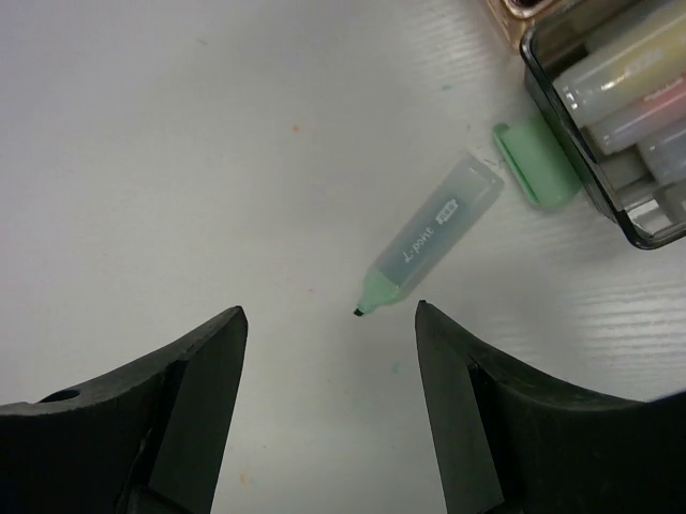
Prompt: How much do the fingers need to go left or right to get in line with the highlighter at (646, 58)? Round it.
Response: right: 11 cm

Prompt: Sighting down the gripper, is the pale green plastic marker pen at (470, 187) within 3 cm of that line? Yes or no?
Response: no

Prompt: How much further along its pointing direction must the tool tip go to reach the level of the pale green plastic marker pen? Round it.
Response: 7 cm

